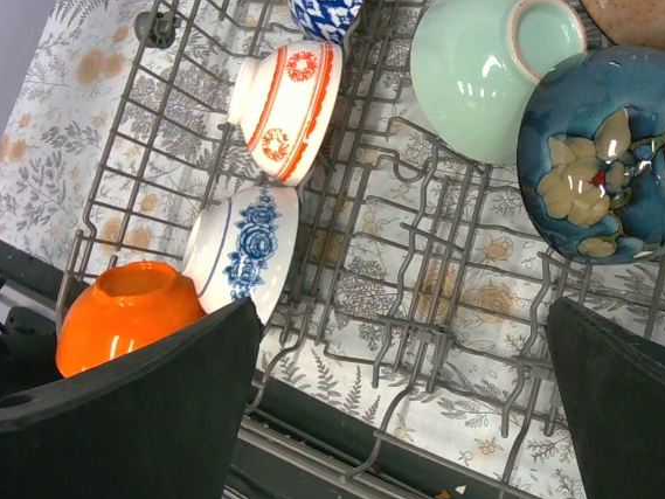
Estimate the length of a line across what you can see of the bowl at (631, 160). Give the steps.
Physical size ≈ 10.8 cm
Edges: (631, 47), (631, 261)
Size in pixels = 261 - 47 = 214 px
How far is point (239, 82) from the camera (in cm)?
35.7
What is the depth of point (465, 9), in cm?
29.4
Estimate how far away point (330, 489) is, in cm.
37.7
